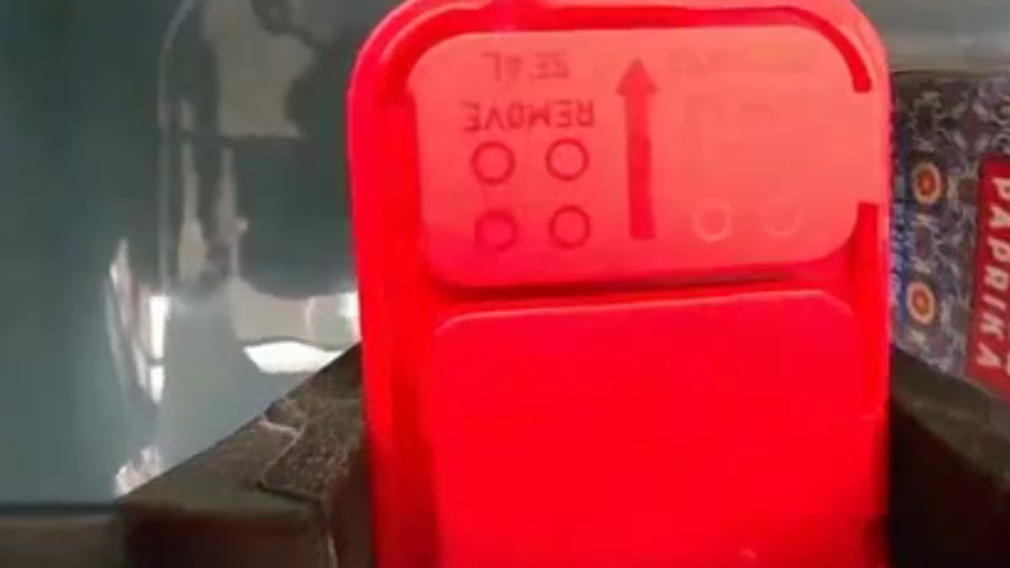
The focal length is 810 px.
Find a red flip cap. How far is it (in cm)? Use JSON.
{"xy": [621, 129], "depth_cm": 6.9}
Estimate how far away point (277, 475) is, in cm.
6.1
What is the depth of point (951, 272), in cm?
13.9
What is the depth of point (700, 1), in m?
0.071
